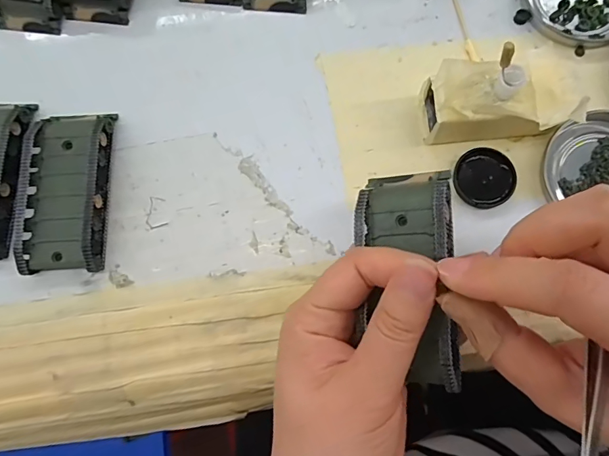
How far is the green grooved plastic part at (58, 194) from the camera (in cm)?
25.8
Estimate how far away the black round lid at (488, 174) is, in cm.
26.4
